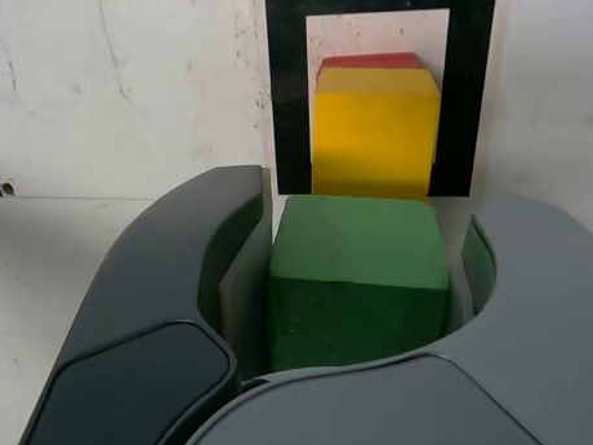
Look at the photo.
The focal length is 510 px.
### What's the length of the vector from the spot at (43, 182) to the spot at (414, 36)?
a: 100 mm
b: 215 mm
b

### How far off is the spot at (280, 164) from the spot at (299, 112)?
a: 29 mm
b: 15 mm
a

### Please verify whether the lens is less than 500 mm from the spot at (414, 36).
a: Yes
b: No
a

